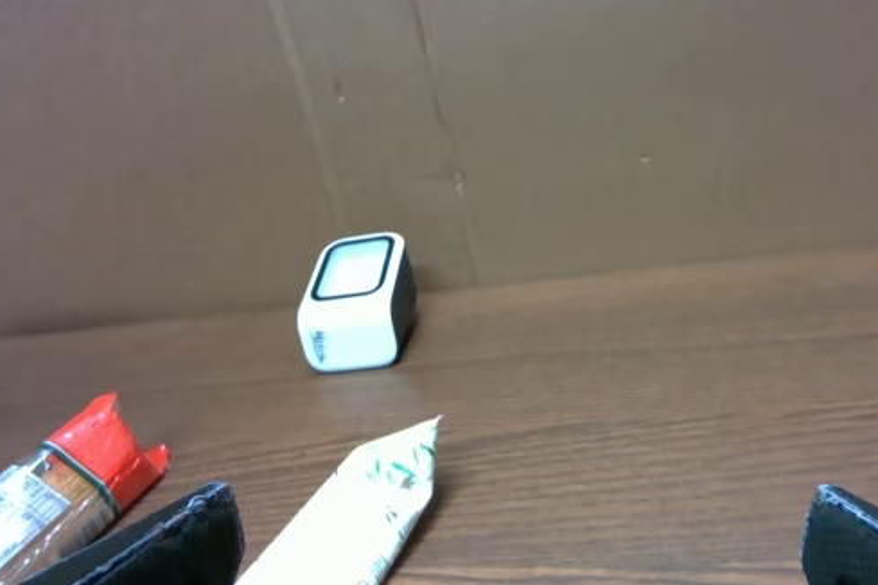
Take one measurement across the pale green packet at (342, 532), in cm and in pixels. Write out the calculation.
Actual span ≈ 5.6 cm
Opposite edges: (307, 501), (386, 572)
Span in pixels = √((386 - 307)² + (572 - 501)²) = 106 px
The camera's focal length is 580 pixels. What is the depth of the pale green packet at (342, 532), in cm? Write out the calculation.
Distance from the camera = focal length · actual span / span in pixels = 580 · 5.6 / 106 = 30.6 cm
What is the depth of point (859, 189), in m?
0.549
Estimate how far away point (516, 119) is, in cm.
57.1
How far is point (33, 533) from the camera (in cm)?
34.7
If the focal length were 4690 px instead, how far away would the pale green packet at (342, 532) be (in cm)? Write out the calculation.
Distance from the camera = focal length · actual span / span in pixels = 4690 · 5.6 / 106 = 247.8 cm
